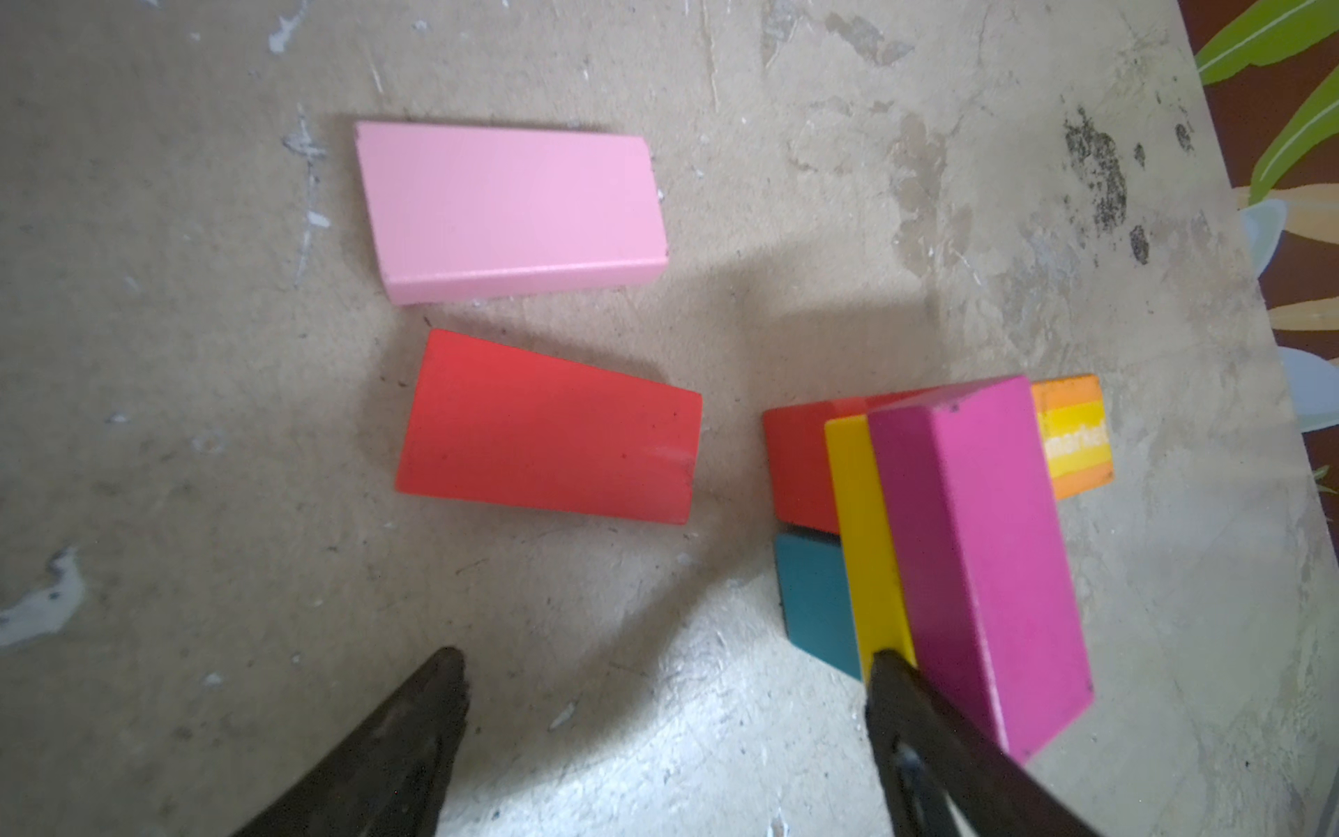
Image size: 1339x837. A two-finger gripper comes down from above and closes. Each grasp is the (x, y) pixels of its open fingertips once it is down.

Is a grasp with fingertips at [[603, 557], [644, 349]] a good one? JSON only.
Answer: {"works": true}

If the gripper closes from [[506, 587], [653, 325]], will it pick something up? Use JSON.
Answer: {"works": true}

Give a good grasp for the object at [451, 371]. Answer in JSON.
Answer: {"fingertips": [[539, 561], [580, 322]]}

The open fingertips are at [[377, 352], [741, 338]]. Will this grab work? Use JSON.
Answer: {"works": false, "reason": "slips"}

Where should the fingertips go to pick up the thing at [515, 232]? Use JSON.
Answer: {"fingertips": [[326, 230], [673, 227]]}

